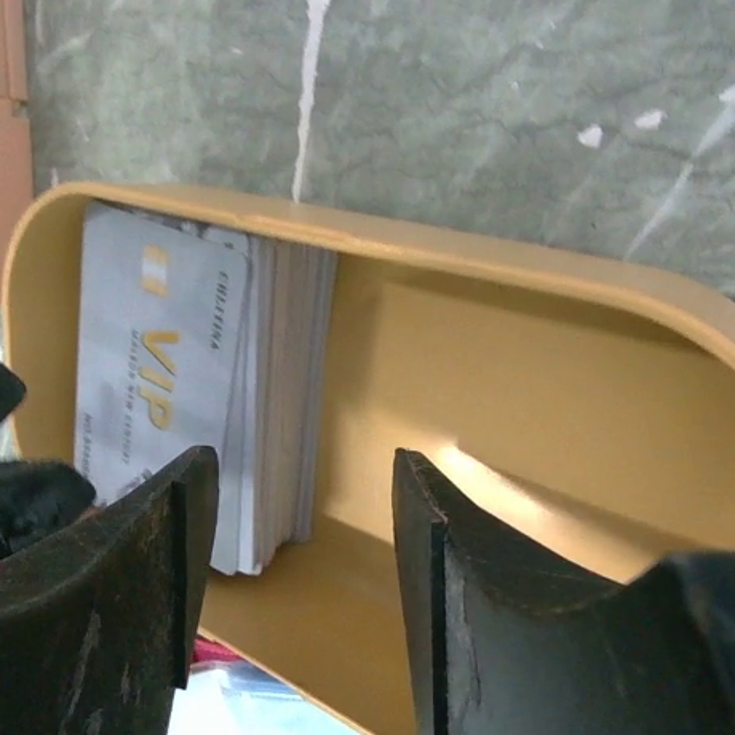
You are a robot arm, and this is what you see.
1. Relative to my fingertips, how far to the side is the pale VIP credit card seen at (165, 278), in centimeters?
Left by 3.3 cm.
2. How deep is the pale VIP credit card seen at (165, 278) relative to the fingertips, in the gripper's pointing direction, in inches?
1.6 in.
